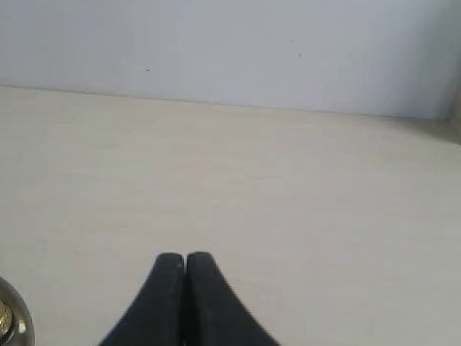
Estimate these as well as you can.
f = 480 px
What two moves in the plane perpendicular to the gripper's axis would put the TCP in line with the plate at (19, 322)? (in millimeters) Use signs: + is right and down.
(-111, 151)

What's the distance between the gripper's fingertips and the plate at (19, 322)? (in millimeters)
255

